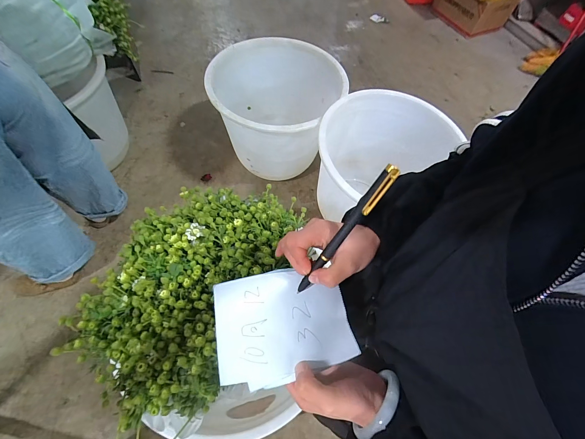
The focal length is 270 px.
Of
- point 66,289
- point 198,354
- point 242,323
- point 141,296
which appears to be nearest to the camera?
point 242,323

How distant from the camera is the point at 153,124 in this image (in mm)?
1855

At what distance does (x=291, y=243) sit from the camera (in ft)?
0.887

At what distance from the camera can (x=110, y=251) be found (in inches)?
54.13

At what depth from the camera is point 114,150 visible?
159.1 cm

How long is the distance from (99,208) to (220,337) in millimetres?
1332

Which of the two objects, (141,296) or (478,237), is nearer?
(478,237)

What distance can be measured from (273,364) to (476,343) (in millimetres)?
175

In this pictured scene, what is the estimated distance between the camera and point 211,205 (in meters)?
0.619

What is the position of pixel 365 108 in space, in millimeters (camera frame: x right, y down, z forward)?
(331, -503, 1234)

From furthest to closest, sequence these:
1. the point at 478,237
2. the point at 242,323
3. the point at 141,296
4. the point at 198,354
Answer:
the point at 141,296 → the point at 198,354 → the point at 242,323 → the point at 478,237

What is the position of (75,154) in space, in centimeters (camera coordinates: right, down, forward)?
(-83.8, -25.1, 104.9)

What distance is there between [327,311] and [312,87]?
141.0cm

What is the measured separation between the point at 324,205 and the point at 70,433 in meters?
1.356

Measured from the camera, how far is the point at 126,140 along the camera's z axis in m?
1.641

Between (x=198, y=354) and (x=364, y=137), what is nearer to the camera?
(x=198, y=354)

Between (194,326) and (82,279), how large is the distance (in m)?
1.198

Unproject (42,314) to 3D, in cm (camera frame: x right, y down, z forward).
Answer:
(-114.1, 43.4, 124.3)

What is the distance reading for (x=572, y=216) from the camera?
0.532ft

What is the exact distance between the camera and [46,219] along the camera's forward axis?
100.1cm

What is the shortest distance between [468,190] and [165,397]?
49.4cm

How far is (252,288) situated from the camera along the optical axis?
11.76 inches

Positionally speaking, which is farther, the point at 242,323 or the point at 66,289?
the point at 66,289
